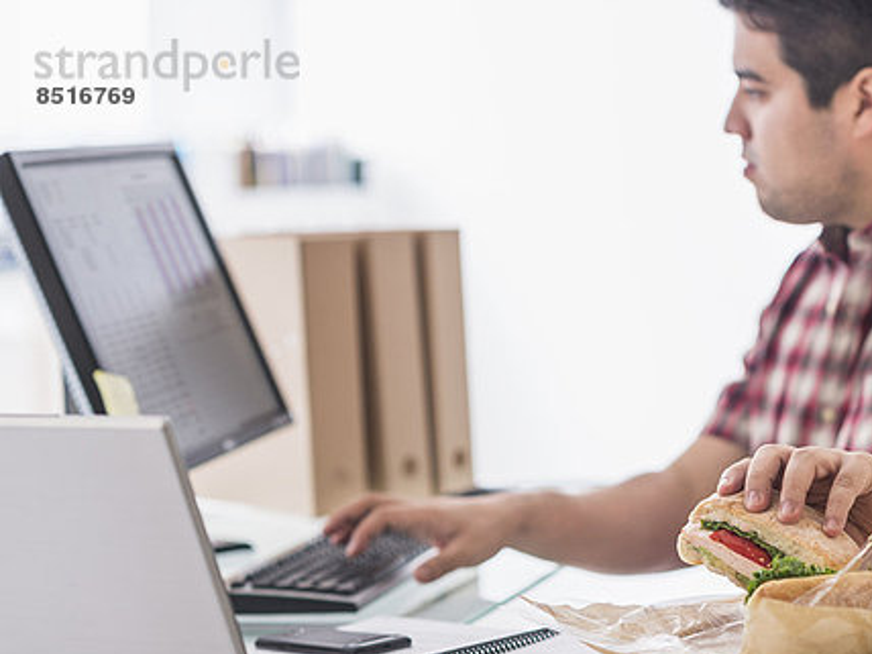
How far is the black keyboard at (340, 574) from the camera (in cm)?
194.3
